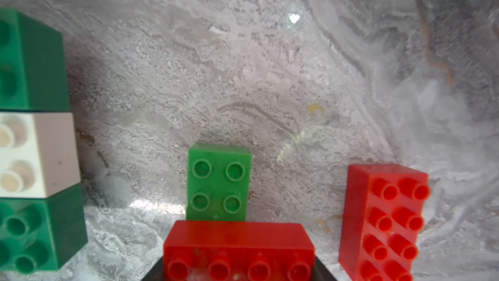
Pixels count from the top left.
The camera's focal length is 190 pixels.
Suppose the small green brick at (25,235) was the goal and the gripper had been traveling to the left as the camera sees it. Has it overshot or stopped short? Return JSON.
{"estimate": "stopped short"}
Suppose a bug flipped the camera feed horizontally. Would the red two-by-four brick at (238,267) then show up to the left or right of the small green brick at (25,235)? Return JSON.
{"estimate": "left"}
